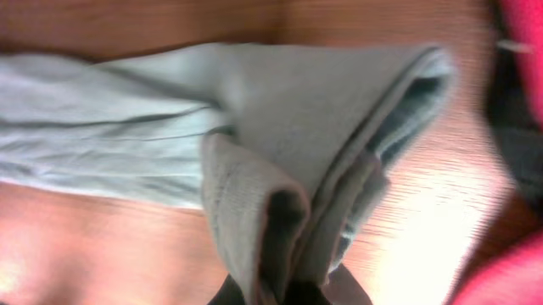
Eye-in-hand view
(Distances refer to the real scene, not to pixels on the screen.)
Please give distance of pixel x=457, y=115 from pixel x=225, y=57.

about 14.0cm

What's the distance to pixel x=450, y=163 from the camera position?

about 16.6cm

distance from camera to pixel x=457, y=115?

about 15.3cm

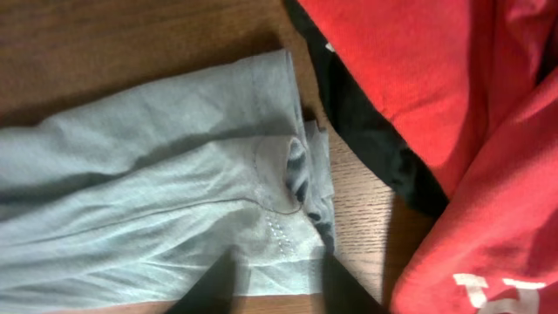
Please give distance of pixel x=158, y=240 from pixel x=193, y=133.

about 6.4cm

What's the distance to pixel x=193, y=133 from the camera position?

about 13.1cm

distance from camera to pixel x=382, y=261?

about 17.9cm

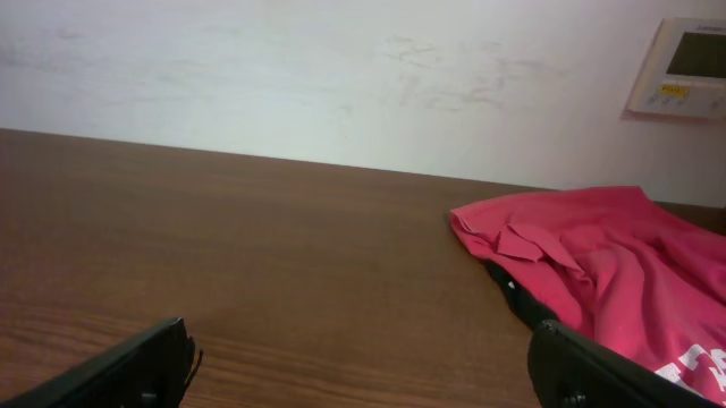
Please give distance of pixel x=237, y=116 from pixel x=647, y=137.

about 64.5cm

What's the distance to pixel x=655, y=162 from the camera position?

about 56.9cm

distance from camera to pixel x=647, y=137?

about 55.3cm

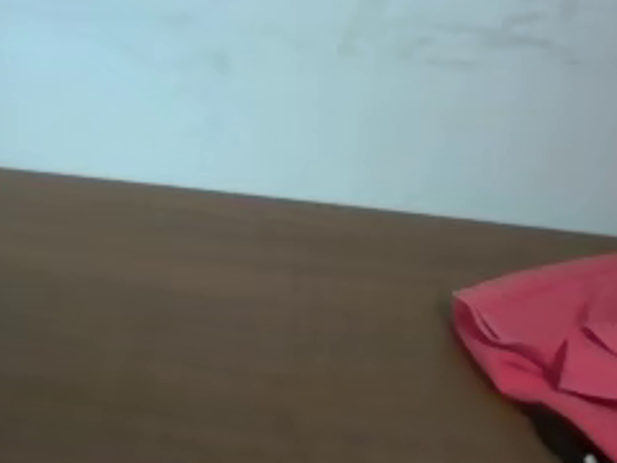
Please give distance of pixel x=422, y=304 from pixel x=340, y=140.

about 15.6cm

What's the distance to pixel x=358, y=345 from the camera position?

about 46.1cm

distance from camera to pixel x=291, y=14?

about 57.6cm

